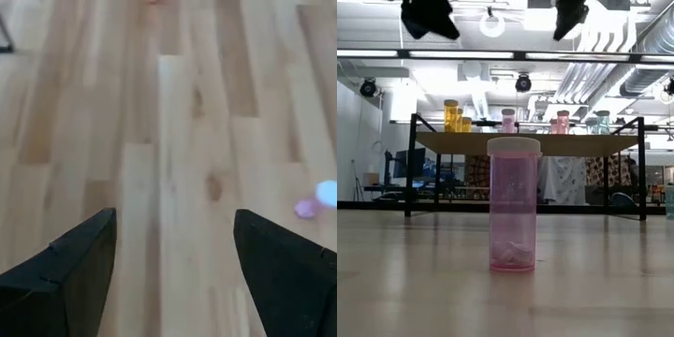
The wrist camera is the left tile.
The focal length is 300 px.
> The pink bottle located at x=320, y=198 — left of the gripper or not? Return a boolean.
false
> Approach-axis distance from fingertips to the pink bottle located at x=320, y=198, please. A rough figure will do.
7 inches
